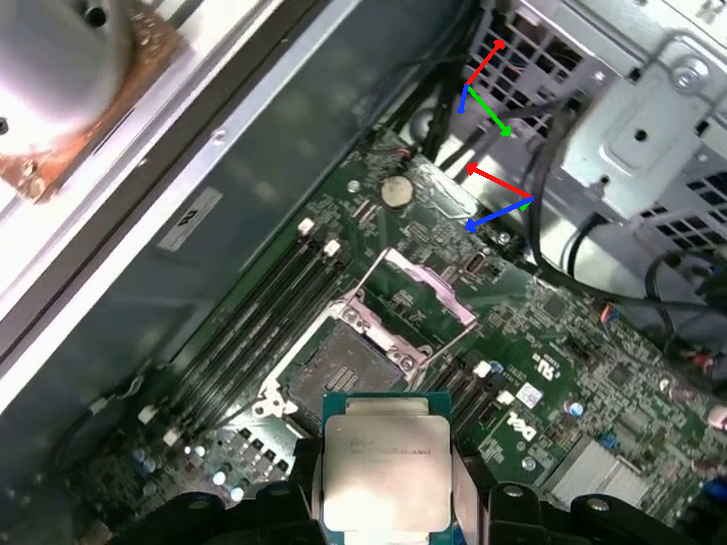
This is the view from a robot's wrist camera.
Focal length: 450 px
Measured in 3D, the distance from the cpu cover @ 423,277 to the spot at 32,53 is 25.9 centimetres.
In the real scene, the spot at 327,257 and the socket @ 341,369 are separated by 7.0 centimetres, point to point.
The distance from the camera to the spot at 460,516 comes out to 13.5 centimetres.
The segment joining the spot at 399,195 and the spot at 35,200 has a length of 24.6 centimetres.
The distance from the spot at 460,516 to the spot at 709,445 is 23.5 centimetres.
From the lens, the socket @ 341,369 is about 27.8 centimetres away.
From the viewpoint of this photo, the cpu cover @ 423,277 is 28.4 centimetres away.
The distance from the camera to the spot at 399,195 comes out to 28.2 centimetres.
